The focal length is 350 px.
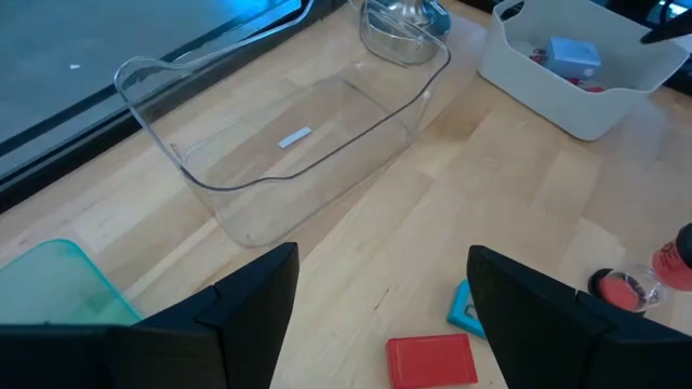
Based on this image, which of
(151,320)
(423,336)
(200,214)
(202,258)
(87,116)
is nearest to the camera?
(151,320)

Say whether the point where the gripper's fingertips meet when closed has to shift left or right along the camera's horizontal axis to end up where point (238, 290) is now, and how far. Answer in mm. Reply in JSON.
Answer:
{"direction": "left", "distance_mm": 33}

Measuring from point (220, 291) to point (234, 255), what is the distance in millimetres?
250

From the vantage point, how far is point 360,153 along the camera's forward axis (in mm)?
384

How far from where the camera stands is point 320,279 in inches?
11.86

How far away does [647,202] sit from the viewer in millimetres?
373

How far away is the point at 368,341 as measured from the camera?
27.5 centimetres

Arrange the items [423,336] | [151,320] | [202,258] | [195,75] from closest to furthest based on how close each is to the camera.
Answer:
[151,320], [423,336], [202,258], [195,75]

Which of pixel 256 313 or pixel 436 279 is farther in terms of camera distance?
pixel 436 279

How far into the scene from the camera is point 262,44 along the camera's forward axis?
0.47m

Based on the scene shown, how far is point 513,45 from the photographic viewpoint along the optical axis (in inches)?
20.04

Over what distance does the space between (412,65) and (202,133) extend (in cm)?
28.9

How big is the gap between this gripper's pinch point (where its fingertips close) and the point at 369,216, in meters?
0.23

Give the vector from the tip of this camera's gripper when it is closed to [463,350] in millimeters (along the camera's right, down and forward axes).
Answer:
(75, 95, 151)

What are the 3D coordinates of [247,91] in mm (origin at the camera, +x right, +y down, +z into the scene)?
(-125, -131, 428)

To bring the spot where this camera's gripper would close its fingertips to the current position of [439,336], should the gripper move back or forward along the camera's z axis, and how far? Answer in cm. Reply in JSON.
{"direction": "forward", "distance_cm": 15.6}

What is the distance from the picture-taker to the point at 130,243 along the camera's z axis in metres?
0.31

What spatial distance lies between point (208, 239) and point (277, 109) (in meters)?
0.18

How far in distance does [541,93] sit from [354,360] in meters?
0.37

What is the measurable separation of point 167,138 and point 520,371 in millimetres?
394

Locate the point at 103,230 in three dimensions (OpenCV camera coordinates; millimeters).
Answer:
(-222, 30, 313)

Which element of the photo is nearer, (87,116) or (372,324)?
(372,324)

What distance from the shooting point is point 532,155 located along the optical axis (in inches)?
15.78

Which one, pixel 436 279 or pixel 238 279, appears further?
pixel 436 279

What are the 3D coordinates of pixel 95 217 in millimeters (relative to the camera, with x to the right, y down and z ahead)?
(-234, 18, 320)

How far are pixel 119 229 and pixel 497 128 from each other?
16.45 inches

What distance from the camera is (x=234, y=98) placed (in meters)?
0.42
